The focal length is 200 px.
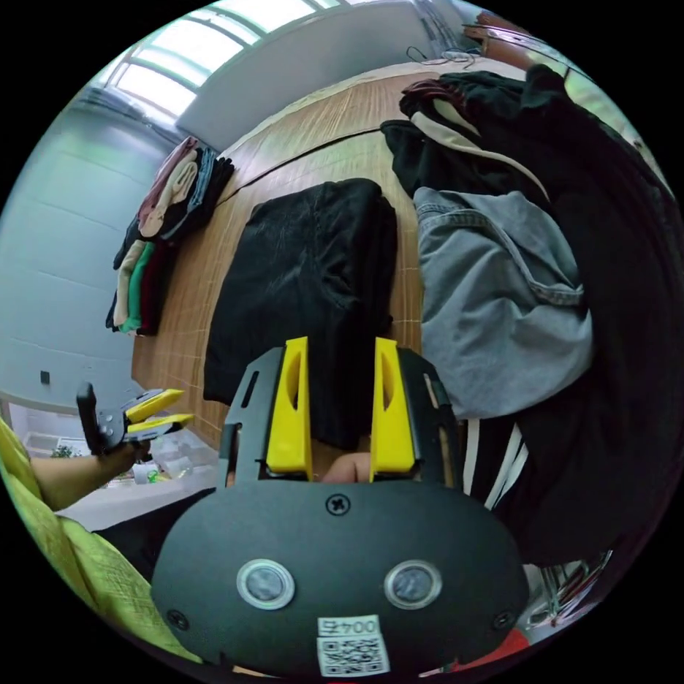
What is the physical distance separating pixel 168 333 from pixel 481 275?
718mm

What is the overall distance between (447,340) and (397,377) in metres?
0.075

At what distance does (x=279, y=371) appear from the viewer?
9.0cm

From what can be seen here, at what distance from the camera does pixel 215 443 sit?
0.279 meters

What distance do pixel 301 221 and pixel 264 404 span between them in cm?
25.6

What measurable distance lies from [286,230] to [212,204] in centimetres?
49.3

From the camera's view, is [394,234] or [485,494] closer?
[485,494]

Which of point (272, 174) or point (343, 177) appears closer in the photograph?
point (343, 177)

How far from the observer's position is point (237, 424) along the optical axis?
6.9 cm

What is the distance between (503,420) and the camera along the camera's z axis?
120 millimetres

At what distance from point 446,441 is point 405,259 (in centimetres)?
18.4

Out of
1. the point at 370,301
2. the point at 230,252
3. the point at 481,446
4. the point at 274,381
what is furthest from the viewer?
the point at 230,252

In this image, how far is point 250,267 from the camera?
286mm

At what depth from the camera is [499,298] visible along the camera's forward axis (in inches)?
5.07

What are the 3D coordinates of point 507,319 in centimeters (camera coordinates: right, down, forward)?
(12.6, -1.8, 12.4)

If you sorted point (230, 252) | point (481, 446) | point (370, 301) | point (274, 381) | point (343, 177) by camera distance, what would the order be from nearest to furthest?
1. point (274, 381)
2. point (481, 446)
3. point (370, 301)
4. point (343, 177)
5. point (230, 252)

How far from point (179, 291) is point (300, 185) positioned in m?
0.471

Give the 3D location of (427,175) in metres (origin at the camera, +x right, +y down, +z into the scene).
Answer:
(0.095, -0.188, 0.172)

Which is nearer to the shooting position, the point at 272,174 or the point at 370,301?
the point at 370,301

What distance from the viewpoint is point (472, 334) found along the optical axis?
0.129 metres

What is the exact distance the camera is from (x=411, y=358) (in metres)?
0.097

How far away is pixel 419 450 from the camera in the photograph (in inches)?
2.38

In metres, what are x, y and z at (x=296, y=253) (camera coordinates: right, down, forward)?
(-0.058, -0.111, 0.240)
